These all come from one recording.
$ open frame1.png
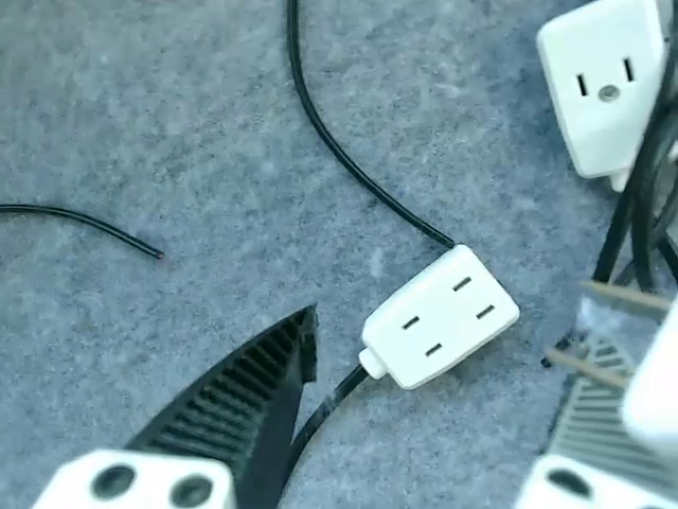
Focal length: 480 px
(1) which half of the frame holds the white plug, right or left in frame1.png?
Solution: right
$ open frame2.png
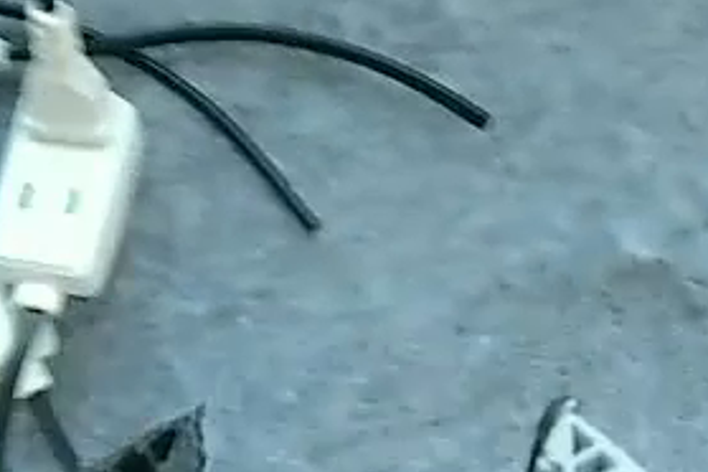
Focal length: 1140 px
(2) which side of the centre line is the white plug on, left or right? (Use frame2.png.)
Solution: left
